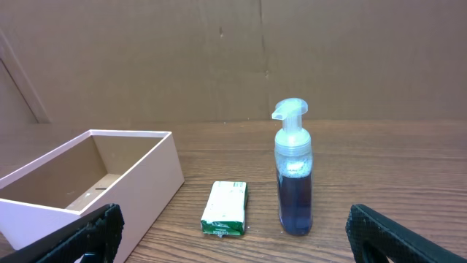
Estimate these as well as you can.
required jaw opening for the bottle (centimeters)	3.9
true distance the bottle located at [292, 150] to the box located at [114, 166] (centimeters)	38.5
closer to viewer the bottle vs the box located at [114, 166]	bottle
